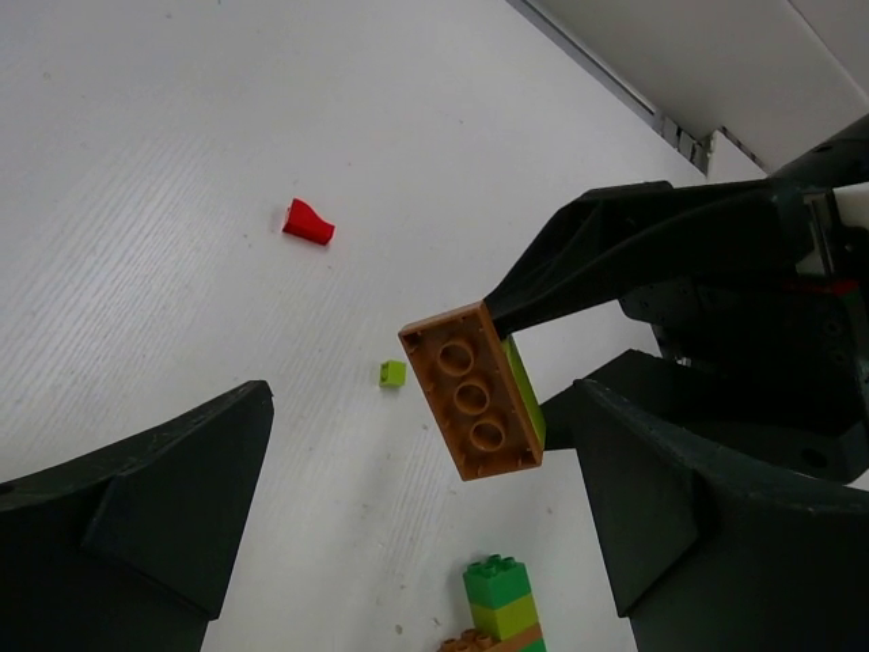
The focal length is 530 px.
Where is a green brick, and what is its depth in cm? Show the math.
Pixel: (496, 580)
Edge pixels: (467, 593), (526, 569)
Apparent span = sqrt((526 - 467)**2 + (593 - 569)**2) = 64 px
Actual span ~ 4.3 cm
Depth = focal length * actual span / apparent span = 530 * 4.3 / 64 = 35.6 cm
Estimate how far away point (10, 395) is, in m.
0.27
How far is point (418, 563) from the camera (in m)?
0.35
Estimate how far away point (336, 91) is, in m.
0.41
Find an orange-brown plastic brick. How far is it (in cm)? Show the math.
Pixel: (454, 347)
Edge pixels: (432, 411), (514, 379)
Apparent span = sqrt((514 - 432)**2 + (411 - 379)**2) = 88 px
Actual span ~ 3.3 cm
Depth = focal length * actual span / apparent span = 530 * 3.3 / 88 = 19.9 cm
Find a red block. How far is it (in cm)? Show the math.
Pixel: (306, 224)
Edge pixels: (286, 214), (333, 229)
Apparent span = sqrt((333 - 286)**2 + (229 - 214)**2) = 49 px
Actual span ~ 3.2 cm
Depth = focal length * actual span / apparent span = 530 * 3.2 / 49 = 34.6 cm
